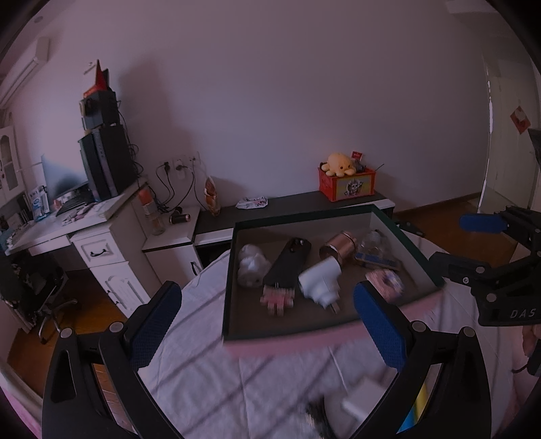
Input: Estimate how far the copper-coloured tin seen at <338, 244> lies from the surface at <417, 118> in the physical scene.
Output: Approx. 1.681 m
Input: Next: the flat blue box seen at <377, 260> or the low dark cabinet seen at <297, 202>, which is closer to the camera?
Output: The flat blue box
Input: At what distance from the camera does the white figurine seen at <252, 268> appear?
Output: Approx. 0.284 m
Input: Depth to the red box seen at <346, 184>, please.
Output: Approx. 1.158 m
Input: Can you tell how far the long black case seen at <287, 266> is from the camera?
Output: Approx. 0.288 m
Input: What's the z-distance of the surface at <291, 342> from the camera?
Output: Approx. 0.191 m
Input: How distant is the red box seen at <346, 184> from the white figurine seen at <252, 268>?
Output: Approx. 1.047 m
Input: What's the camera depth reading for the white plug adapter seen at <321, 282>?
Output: Approx. 0.248 m
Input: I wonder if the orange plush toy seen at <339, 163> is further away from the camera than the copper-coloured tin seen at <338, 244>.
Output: Yes
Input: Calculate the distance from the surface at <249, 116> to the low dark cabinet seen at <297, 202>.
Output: Approx. 0.590 m
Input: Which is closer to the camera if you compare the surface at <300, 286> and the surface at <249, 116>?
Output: The surface at <300, 286>
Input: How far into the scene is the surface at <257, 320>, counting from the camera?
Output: Approx. 0.250 m
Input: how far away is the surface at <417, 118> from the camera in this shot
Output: Approx. 1.198 m
